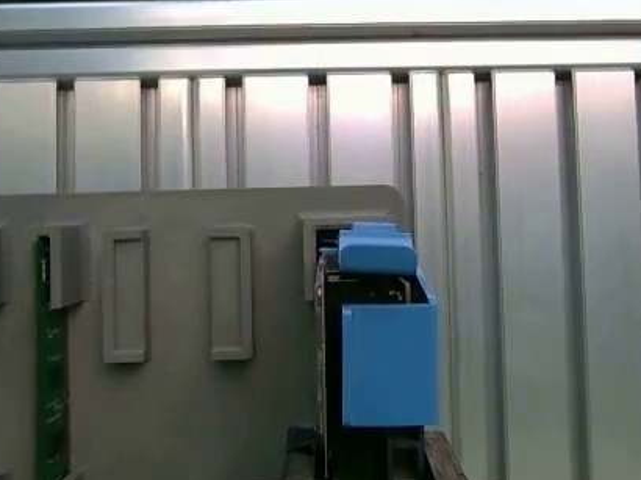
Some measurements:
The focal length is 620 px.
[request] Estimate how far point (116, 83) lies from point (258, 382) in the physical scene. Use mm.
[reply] Roughly 154 millimetres.
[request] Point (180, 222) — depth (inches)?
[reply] It's about 11.1 inches away.
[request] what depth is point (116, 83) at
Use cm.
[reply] Roughly 28.8 centimetres.
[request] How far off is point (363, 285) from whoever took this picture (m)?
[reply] Somewhere near 0.142 metres.
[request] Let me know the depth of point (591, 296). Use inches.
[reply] The depth is 11.8 inches.
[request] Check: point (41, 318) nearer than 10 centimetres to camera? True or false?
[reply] false
